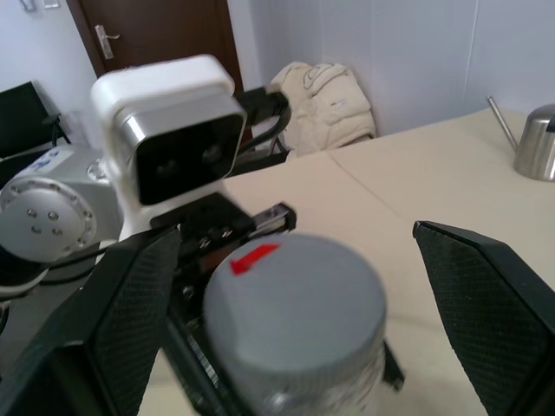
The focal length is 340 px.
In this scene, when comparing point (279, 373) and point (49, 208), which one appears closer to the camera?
point (279, 373)

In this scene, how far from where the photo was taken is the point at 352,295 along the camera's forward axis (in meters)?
0.089

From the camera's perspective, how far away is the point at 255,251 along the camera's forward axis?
0.367 ft

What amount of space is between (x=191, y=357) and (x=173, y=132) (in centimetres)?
6.8

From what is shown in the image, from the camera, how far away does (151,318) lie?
0.254 feet

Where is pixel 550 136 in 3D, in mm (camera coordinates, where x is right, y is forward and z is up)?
(353, 431, 91)

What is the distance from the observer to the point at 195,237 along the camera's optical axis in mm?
136

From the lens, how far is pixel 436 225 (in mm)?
95

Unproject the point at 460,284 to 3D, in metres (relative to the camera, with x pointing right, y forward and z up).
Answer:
(0.044, 0.079, -0.018)

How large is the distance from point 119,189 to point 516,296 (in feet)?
0.395

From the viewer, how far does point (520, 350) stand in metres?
0.061

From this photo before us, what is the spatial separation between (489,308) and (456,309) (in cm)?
1.3

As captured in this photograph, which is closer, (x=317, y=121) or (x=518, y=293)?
(x=518, y=293)

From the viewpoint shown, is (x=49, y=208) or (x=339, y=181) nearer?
(x=49, y=208)

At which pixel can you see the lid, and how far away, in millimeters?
(295, 294), 89 millimeters

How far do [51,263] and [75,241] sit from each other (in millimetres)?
58

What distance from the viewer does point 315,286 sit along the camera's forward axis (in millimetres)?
90

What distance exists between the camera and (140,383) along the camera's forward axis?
7.1cm
